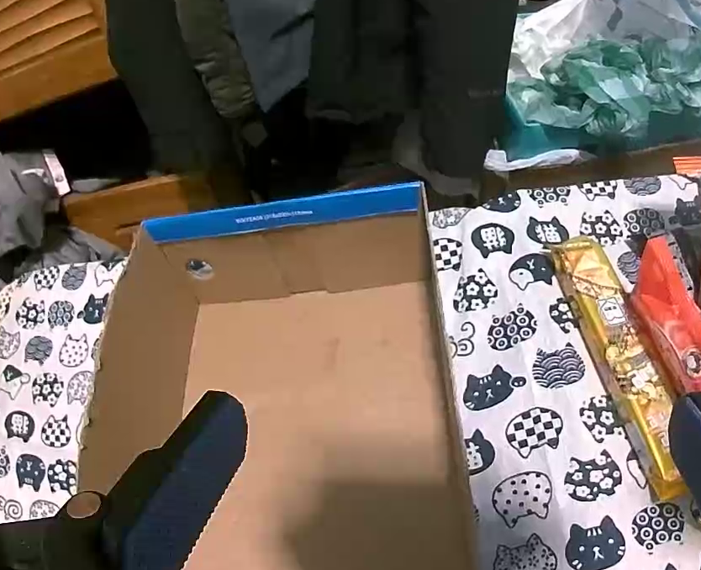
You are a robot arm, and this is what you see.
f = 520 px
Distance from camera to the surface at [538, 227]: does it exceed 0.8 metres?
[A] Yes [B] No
[B] No
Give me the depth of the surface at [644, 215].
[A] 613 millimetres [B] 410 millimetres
[B] 410 millimetres
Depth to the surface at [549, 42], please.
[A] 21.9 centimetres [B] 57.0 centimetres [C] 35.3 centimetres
[B] 57.0 centimetres
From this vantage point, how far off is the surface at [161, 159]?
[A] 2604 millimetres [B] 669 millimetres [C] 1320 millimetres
[B] 669 millimetres
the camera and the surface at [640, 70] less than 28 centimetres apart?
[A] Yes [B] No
[B] No
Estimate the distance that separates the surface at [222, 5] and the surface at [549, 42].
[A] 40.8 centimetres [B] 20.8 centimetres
[A] 40.8 centimetres
